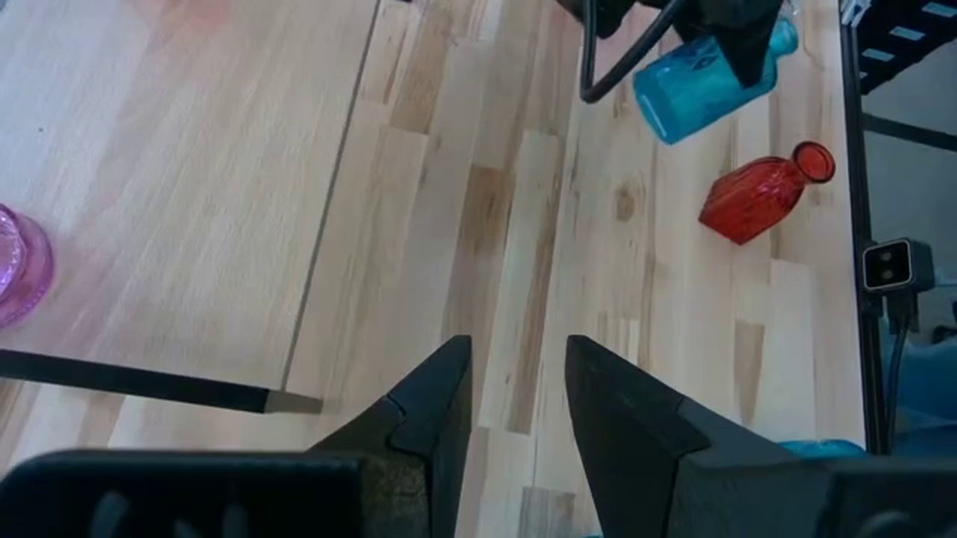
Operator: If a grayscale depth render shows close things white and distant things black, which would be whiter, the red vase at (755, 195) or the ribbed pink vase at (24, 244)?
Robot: The ribbed pink vase.
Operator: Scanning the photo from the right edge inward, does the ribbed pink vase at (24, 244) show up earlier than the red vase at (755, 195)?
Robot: No.
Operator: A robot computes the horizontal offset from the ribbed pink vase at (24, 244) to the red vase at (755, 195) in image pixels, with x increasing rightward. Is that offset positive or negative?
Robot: Positive.
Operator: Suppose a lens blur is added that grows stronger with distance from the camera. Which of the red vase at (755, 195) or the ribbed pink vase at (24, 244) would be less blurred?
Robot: The ribbed pink vase.
